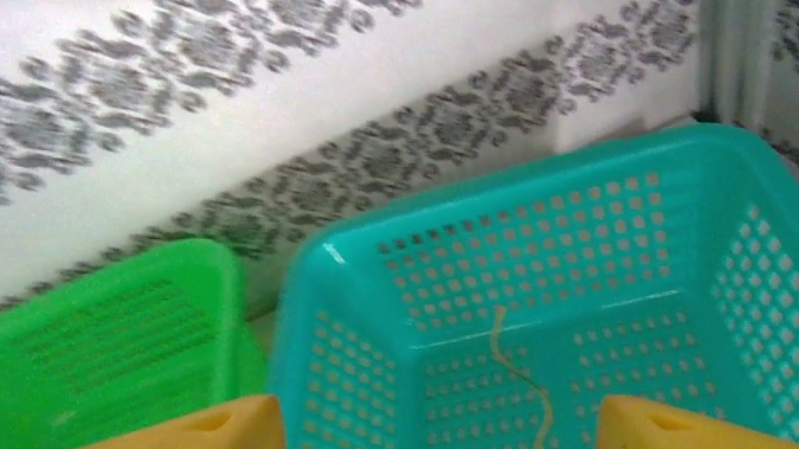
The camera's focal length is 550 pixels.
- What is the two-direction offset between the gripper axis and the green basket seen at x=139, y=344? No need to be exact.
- In the gripper's own frame, pointing the fingers straight at the green basket seen at x=139, y=344 calls for a shift of 226 mm left and 194 mm down.
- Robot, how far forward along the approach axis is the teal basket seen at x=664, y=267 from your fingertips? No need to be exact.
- Looks like 214 mm.
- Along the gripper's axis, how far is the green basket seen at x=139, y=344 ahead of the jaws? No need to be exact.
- 261 mm along the approach axis.
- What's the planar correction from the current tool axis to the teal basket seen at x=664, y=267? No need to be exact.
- Aligning the claw with the teal basket seen at x=664, y=267 in the gripper's own frame takes 137 mm right and 98 mm down.
